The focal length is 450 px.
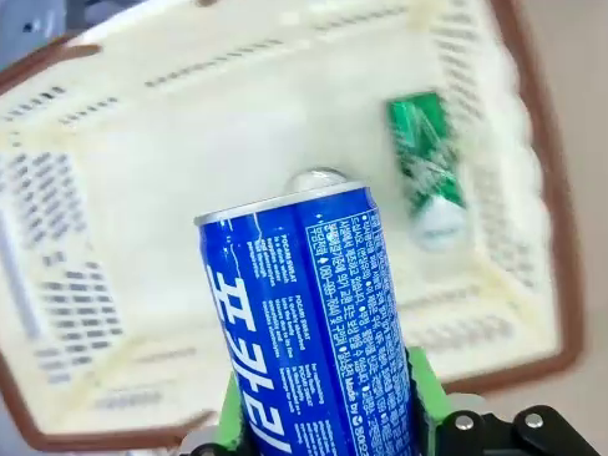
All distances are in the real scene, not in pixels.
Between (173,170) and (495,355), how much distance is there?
1.084ft

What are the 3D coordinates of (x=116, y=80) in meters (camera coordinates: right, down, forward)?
(-0.143, -0.115, 0.314)

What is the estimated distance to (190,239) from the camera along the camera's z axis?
0.44m

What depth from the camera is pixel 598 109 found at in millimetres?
372

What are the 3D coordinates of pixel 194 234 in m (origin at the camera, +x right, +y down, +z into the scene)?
(-0.107, 0.006, 0.435)

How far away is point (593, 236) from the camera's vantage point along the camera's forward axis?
392mm

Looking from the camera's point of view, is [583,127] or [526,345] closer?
[526,345]

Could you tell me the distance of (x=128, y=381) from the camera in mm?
358

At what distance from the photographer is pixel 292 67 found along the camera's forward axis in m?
0.40

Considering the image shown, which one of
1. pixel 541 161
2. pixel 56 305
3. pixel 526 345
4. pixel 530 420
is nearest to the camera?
pixel 530 420

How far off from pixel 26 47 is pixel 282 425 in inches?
48.24

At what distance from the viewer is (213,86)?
0.41 m

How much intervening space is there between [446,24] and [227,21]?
15.0cm

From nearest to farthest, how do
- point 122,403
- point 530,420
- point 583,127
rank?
point 530,420 → point 122,403 → point 583,127

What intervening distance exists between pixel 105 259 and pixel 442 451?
0.42m

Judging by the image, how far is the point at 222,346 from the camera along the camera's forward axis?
1.272 feet

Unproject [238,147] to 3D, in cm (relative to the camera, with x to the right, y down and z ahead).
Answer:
(-6.1, -7.6, 41.7)

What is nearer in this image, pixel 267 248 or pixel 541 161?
pixel 267 248

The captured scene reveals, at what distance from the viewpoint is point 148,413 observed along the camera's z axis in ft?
0.92

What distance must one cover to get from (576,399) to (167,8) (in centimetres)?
53.0

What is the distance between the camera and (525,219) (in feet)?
0.80

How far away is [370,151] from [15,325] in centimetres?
33.4

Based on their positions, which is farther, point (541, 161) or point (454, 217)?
point (454, 217)
